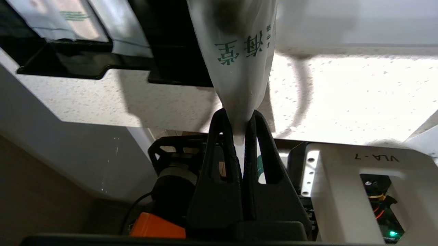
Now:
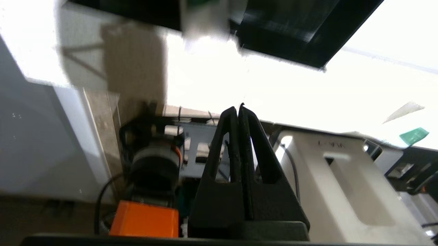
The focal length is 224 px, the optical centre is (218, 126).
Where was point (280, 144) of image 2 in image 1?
[307, 159]
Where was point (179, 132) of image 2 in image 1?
[198, 152]
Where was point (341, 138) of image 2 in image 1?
[395, 151]
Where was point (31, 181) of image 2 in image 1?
[126, 190]
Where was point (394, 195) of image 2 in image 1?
out of view
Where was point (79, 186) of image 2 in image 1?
hidden
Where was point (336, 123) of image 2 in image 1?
[352, 135]
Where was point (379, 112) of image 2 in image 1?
[412, 117]
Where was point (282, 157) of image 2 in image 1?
[314, 173]
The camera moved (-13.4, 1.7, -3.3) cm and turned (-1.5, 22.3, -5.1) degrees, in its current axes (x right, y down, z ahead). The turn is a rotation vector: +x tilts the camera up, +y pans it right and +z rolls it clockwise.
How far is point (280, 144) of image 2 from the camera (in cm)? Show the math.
Match in image 1: (307, 159)
Lens distortion: small
Without the rotation = (307, 159) rotated by (1.5, -22.3, 5.1) degrees = (213, 154)
Shift in x = 213 - 280 = -67 px
Pixels from centre = 213 - 218 = -5 px
Depth = (focal length * move right - pixels from centre * move ahead) / shift = (224 * (-13.4) - (-5) * (-3.3)) / (-67) = (-3001.6 - 16.5) / (-67) = -3018.1 / (-67) = 45.0 cm
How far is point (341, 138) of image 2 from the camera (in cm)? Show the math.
Match in image 1: (395, 151)
Lens distortion: small
Without the rotation = (395, 151) rotated by (1.5, -22.3, 5.1) degrees = (280, 150)
Shift in x = 280 - 341 = -61 px
Pixels from centre = 280 - 218 = 62 px
Depth = (focal length * move right - pixels from centre * move ahead) / shift = (224 * (-13.4) - 62 * (-3.3)) / (-61) = (-3001.6 - (-204.6)) / (-61) = -2797 / (-61) = 45.9 cm
